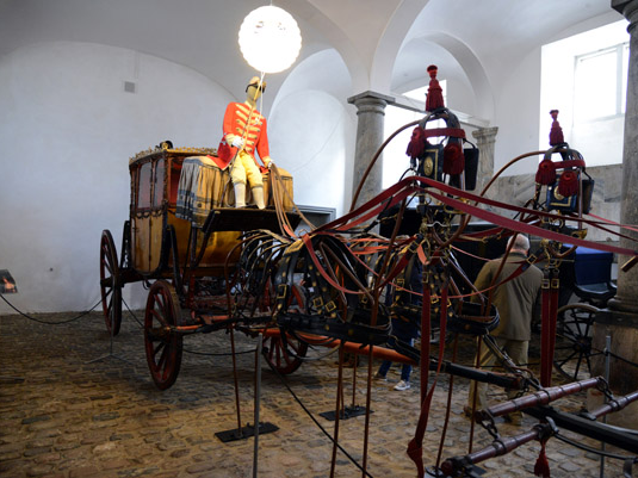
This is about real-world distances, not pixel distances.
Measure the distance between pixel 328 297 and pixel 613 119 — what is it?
9865 mm

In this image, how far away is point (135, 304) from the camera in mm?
10200

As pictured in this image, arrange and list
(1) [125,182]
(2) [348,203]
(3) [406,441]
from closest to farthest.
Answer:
(3) [406,441]
(1) [125,182]
(2) [348,203]

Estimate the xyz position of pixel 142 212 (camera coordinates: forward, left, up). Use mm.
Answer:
(5809, 2112, 314)

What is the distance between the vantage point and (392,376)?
18.7ft

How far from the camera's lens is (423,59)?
12384 mm

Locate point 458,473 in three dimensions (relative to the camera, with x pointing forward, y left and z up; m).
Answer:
(1.79, -0.52, -0.87)

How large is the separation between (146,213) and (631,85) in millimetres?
5245

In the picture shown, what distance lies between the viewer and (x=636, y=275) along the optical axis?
4.48 meters

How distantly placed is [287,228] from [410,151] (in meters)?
1.45

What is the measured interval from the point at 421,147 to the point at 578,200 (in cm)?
112

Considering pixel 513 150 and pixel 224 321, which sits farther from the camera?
pixel 513 150

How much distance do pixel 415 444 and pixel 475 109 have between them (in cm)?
1142

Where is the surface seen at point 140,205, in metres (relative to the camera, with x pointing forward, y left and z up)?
(5.90, 2.18, 0.41)

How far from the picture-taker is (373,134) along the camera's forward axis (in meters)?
8.30

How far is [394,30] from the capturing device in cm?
825

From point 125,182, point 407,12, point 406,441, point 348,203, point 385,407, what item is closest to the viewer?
point 406,441

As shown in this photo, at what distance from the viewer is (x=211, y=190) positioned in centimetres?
474

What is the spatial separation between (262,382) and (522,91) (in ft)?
30.0

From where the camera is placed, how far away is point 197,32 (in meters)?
9.75

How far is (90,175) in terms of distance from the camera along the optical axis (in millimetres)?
9426

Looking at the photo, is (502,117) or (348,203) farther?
(348,203)
